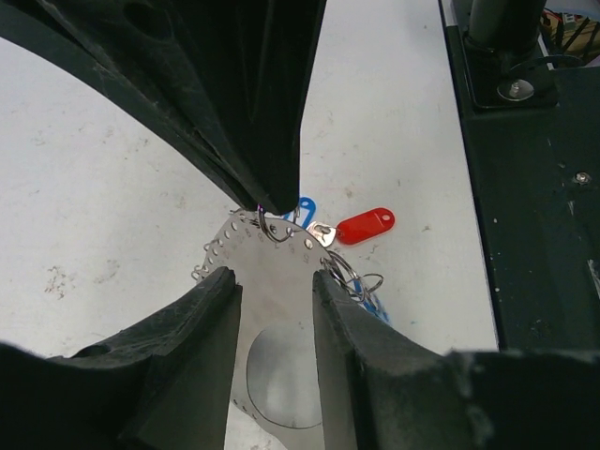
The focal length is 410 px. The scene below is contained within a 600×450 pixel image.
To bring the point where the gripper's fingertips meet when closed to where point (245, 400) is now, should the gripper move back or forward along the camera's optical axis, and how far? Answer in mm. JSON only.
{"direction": "forward", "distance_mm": 111}

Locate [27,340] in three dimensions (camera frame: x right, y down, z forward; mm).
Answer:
(-220, 94, 316)

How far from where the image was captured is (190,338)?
0.08 meters

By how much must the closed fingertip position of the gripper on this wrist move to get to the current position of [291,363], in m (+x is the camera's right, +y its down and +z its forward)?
(0.004, 0.075, 0.125)

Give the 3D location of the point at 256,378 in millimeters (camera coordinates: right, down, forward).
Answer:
(-29, 103, 271)

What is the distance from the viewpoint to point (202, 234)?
1.141ft

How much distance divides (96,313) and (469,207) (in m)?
0.31

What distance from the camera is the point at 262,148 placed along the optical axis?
118 millimetres

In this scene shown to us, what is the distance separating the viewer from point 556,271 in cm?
28.1

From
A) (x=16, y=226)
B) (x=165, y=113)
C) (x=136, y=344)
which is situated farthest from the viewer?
(x=16, y=226)

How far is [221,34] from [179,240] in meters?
0.27

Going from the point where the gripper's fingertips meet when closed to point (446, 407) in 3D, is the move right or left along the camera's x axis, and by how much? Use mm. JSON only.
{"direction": "right", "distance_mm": 22}

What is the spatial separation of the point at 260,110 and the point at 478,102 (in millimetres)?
320

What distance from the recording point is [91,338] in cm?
30.9

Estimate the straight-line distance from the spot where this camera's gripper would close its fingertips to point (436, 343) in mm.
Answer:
166

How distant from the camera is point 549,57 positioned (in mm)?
359

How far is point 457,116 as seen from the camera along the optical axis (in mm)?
377

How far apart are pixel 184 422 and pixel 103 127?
455 millimetres

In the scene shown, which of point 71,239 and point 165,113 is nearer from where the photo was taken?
point 165,113

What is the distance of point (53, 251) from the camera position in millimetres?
364

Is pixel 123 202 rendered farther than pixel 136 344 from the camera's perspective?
Yes

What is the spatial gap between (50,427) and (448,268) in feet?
0.95

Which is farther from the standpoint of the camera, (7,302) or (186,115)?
(7,302)

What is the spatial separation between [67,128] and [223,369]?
455mm

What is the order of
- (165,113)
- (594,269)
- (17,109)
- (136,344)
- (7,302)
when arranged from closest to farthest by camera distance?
1. (136,344)
2. (165,113)
3. (594,269)
4. (7,302)
5. (17,109)

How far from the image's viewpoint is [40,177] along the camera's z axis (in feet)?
1.39

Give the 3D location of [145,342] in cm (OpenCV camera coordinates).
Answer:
(-3.0, 2.3, 7.7)
